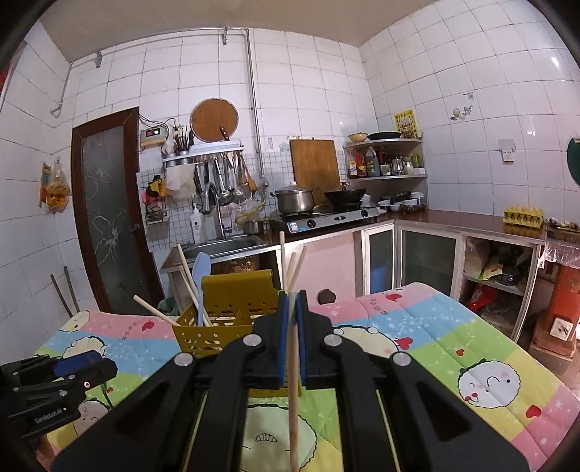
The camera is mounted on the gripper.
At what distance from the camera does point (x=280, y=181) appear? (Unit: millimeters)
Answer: 1727mm
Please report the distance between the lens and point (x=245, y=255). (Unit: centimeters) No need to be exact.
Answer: 111cm
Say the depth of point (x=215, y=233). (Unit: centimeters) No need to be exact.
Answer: 158cm
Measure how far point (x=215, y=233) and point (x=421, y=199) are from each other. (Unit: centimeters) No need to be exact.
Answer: 174cm
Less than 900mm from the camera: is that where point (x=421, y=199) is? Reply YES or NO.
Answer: NO
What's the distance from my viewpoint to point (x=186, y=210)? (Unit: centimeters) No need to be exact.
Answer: 149cm
